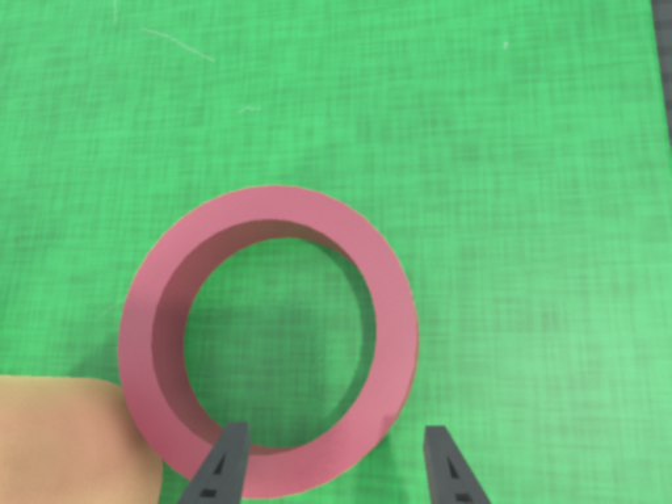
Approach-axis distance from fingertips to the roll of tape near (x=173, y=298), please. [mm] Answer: 73 millimeters
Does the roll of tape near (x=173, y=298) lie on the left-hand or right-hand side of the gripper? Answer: left
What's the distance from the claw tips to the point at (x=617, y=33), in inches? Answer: 7.1 inches
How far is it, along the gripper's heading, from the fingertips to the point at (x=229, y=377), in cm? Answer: 6.3 centimeters
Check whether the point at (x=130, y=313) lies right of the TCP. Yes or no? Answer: no
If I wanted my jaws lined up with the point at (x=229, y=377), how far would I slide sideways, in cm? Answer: left: 4.0 centimeters
